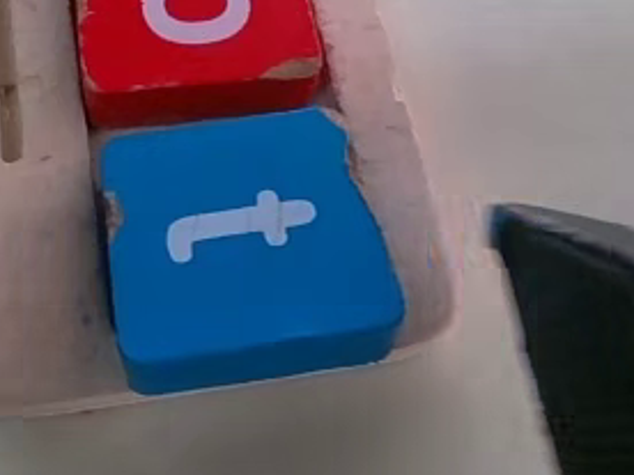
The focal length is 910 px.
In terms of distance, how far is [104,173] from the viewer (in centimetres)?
10.6

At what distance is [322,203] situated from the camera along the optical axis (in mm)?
107

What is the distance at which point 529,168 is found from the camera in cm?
12.9

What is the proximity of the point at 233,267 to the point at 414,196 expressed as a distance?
2.9cm

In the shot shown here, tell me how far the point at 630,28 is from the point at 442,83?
0.100ft

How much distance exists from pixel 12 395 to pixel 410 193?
0.182ft

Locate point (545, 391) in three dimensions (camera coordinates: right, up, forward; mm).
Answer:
(22, -15, 96)

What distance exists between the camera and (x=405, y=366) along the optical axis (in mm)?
114

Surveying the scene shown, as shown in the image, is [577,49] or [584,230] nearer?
[584,230]

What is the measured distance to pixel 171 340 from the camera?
0.320ft

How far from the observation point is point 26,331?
106 millimetres

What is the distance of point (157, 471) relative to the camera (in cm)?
10.6

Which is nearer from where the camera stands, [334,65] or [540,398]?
[540,398]

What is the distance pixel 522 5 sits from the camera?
14.0cm

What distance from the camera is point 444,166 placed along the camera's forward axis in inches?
5.00

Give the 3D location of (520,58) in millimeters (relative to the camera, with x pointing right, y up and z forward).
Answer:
(29, 26, 136)

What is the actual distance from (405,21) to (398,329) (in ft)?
0.177

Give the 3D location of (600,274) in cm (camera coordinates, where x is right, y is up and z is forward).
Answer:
(2.4, -0.3, 8.4)

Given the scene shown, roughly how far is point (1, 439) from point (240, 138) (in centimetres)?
4.6

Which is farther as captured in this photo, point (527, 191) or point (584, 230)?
point (527, 191)

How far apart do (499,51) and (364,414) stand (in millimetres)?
58
